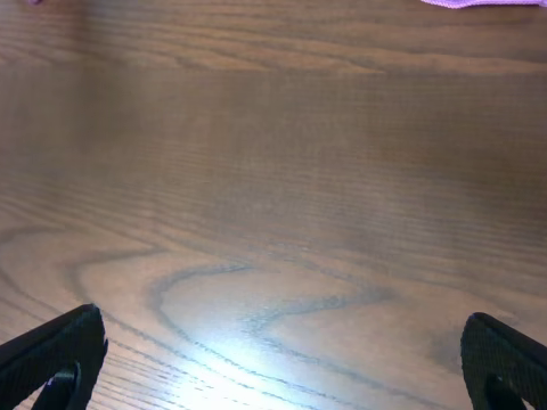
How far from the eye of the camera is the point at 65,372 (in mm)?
83

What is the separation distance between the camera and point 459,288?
0.257m

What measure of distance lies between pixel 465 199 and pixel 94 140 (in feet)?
1.153

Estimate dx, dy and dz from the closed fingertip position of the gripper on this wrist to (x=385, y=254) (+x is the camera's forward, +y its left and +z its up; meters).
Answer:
(0.182, -0.083, -0.003)

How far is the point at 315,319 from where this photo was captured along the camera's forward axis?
0.920ft

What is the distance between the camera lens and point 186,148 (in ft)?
1.142

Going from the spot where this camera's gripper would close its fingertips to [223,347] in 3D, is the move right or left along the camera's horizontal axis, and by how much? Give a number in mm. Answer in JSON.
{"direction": "left", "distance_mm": 41}

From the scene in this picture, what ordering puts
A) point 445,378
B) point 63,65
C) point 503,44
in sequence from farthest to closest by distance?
point 63,65
point 503,44
point 445,378

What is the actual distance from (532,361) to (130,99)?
0.395 m

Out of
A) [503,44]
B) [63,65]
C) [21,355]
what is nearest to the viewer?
[21,355]

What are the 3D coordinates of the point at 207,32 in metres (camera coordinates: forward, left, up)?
(0.372, 0.066, 0.174)

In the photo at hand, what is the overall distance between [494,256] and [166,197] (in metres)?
0.271

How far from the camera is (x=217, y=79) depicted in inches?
14.03

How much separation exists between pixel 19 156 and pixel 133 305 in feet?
0.740

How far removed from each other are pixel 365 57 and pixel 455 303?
0.212 meters

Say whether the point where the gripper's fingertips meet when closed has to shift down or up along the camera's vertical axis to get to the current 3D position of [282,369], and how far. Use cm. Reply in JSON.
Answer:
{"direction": "down", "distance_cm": 9.0}

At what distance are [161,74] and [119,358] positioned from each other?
27.2 centimetres

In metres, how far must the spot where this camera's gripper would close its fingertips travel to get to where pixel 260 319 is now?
0.206

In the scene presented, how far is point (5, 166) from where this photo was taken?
41.1cm

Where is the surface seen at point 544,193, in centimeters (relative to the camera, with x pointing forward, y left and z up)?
(25.5, -19.1, 0.8)

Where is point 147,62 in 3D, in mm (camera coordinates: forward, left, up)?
(386, 131, 150)

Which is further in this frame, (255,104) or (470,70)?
(255,104)

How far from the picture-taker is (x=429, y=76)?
0.297 meters

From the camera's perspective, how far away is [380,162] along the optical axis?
0.963 ft

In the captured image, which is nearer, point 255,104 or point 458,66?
point 458,66

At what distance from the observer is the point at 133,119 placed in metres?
0.375

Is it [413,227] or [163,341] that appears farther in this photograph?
[163,341]
